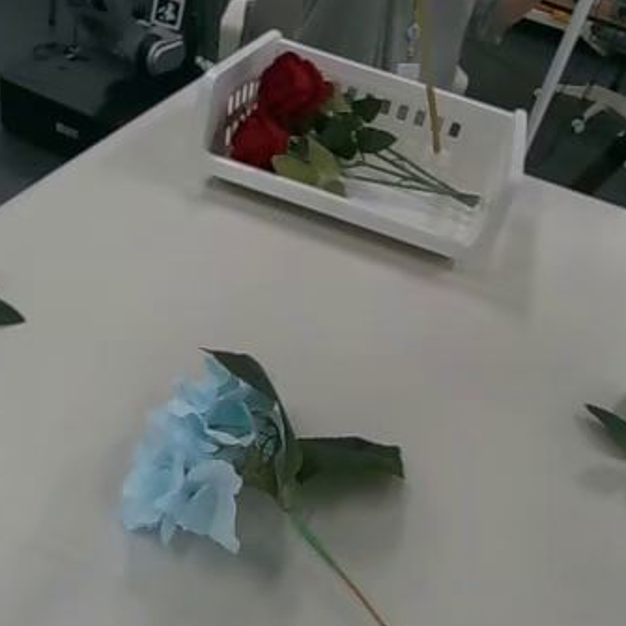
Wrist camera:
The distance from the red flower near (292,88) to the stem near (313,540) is 23.1 inches.
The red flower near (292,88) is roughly 3.3 inches across.
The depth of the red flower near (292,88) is 34.8 inches.
